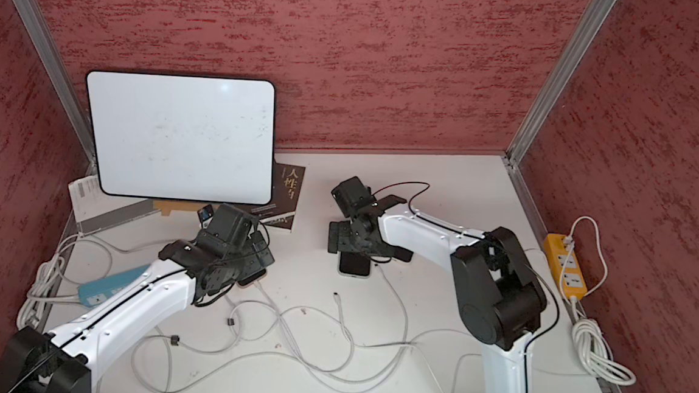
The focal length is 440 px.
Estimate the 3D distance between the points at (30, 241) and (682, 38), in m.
1.31
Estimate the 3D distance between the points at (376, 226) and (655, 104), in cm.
57.5
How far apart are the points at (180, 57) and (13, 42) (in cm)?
33.9
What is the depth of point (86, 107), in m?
0.99
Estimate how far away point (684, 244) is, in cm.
74.5
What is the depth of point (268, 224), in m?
1.06
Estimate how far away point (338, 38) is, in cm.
99.4
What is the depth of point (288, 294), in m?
0.95
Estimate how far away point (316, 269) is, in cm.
99.2
